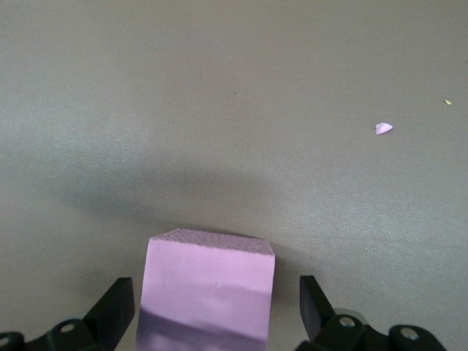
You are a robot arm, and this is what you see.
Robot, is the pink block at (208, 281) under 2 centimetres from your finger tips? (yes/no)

No.

